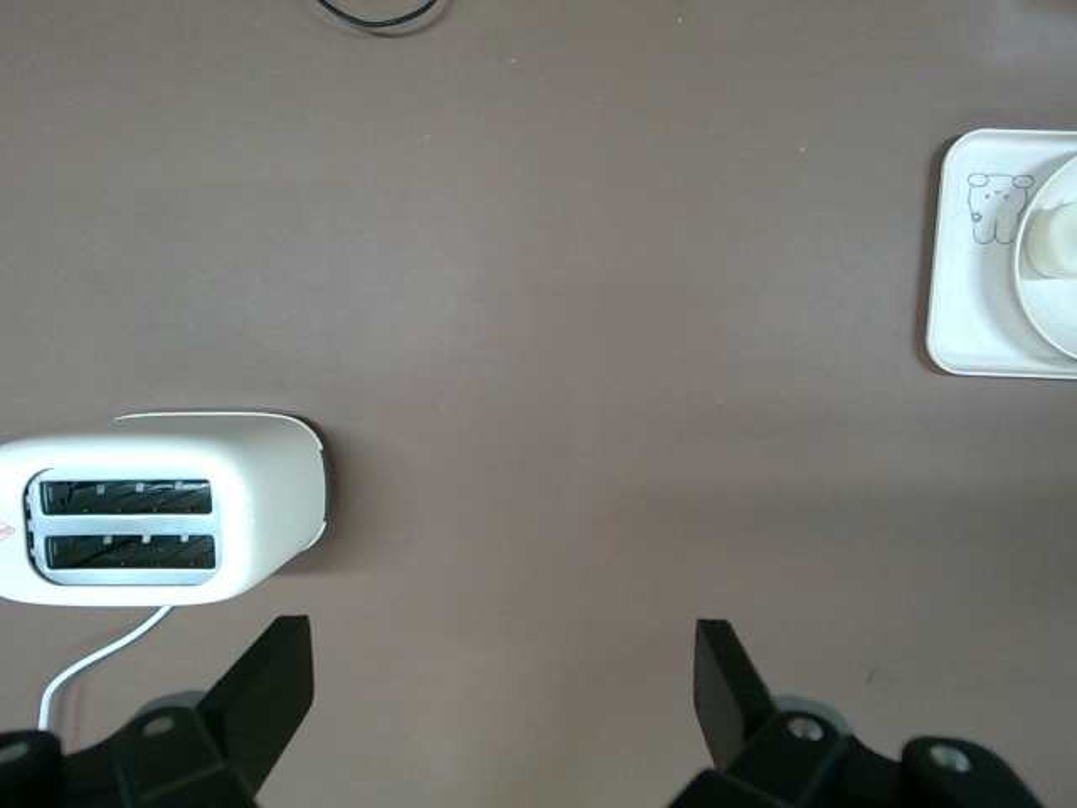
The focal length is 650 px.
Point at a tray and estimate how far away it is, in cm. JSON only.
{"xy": [960, 288], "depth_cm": 60.0}
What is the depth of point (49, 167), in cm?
59.9
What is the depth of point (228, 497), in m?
0.44
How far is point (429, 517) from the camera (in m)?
0.63
